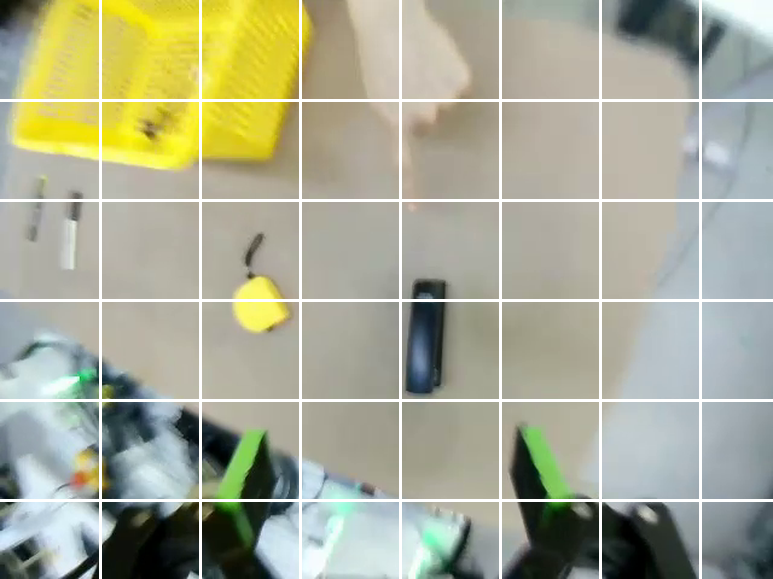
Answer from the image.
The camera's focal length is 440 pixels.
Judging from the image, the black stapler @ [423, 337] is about 5 in long.
